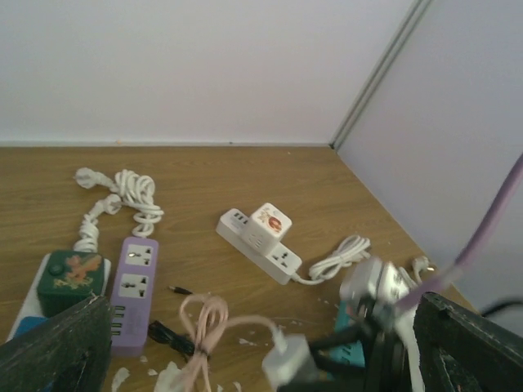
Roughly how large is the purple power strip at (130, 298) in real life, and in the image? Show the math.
Actual size ≈ 16.0 cm
Edge pixels: (123, 355), (139, 237)
Size in the image = √((139 − 123)² + (355 − 237)²) = 119 px
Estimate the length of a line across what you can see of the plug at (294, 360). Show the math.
Actual size ≈ 4.3 cm
Edge pixels: (265, 372), (310, 354)
Size in the image = √((310 − 265)² + (372 − 354)²) = 48 px
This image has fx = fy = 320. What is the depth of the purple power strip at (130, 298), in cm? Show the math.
Depth = focal length × actual size ÷ size in the image = 320 × 16.0 ÷ 119 = 43.0 cm
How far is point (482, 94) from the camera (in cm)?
67.7
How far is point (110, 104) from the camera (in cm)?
59.9
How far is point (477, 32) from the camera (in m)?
0.674
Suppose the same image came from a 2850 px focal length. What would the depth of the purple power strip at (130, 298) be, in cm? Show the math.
Depth = focal length × actual size ÷ size in the image = 2850 × 16.0 ÷ 119 = 383.2 cm
